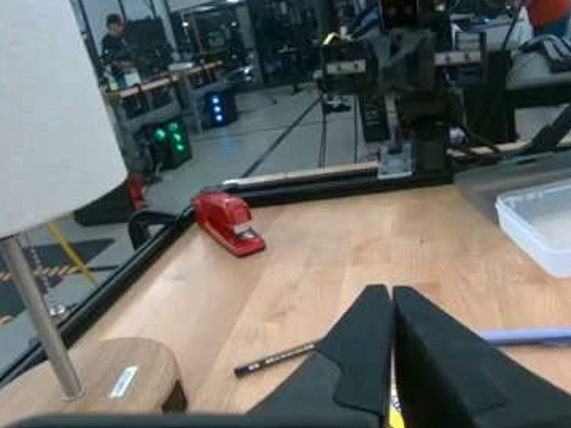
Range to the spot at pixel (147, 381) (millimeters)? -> 367 mm.
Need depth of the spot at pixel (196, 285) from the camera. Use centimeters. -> 57.9 cm.
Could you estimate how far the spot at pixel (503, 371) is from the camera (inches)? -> 2.6 in.
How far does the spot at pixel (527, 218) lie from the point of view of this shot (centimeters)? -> 53.4 cm.
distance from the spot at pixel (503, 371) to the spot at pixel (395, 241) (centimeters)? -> 51.9 cm.
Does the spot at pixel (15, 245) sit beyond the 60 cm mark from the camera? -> Nope.
